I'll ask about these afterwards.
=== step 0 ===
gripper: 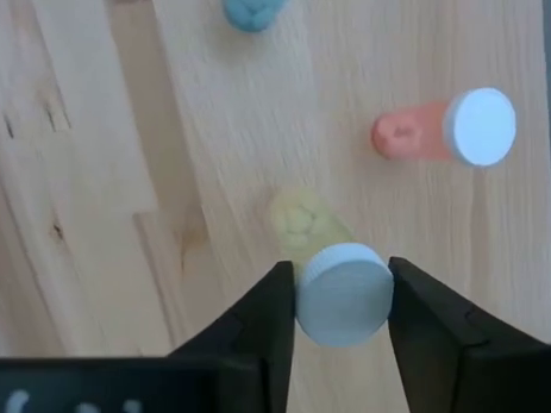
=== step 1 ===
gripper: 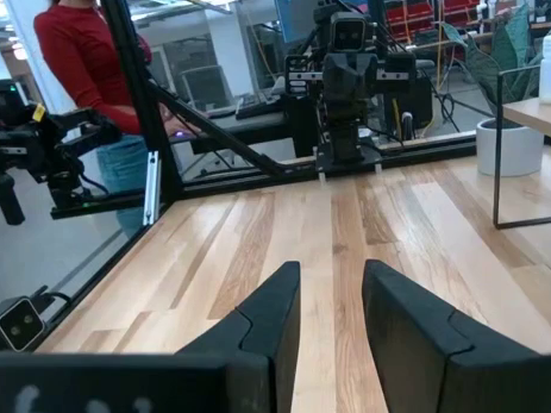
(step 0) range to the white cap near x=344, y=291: 0.093 m
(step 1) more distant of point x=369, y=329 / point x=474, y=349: Point x=369, y=329
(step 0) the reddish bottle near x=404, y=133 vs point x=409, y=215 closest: The reddish bottle near x=404, y=133
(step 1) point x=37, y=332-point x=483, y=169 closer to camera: Point x=37, y=332
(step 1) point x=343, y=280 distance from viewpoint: 0.418 m
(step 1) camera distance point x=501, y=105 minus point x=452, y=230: -0.075 m
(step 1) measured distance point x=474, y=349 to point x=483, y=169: 0.648 m
